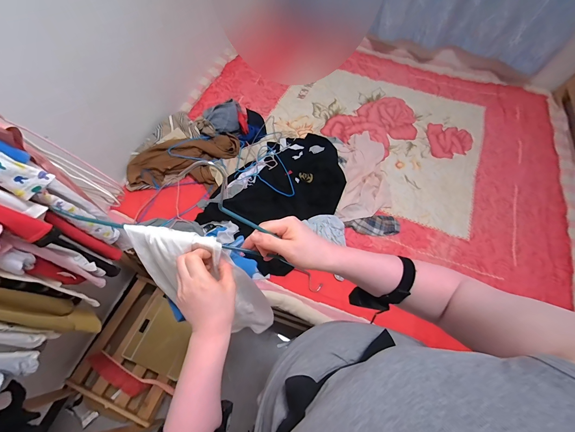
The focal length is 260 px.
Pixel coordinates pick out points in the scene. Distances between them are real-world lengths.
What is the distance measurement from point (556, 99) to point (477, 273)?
4.121 ft

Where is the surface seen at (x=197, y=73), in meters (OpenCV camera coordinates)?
(-0.503, -0.790, 1.463)

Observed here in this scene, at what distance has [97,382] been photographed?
1.180 m

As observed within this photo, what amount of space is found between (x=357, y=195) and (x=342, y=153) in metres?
0.223

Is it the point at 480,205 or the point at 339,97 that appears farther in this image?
the point at 339,97

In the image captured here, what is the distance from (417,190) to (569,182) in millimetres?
708

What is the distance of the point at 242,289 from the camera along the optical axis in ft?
1.720

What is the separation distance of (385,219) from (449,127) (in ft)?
2.543

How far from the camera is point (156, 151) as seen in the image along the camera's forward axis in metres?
1.187

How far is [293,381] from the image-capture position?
377 mm

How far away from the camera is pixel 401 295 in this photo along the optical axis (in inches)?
15.51

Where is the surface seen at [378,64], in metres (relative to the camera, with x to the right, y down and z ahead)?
(0.605, -1.008, 1.745)

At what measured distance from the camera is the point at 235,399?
129.5 centimetres

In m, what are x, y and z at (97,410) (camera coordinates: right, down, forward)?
(-0.887, 0.907, 1.230)

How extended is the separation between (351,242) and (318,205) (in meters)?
0.217

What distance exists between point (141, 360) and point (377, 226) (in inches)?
47.86

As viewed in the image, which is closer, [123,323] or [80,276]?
[80,276]

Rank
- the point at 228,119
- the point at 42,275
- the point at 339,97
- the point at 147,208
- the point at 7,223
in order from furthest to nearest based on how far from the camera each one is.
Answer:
the point at 339,97
the point at 228,119
the point at 147,208
the point at 42,275
the point at 7,223

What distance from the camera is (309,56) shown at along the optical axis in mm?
1734

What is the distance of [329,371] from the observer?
385 millimetres

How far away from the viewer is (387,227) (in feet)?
3.830

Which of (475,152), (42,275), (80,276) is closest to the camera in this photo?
(42,275)

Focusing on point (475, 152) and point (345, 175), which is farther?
point (475, 152)
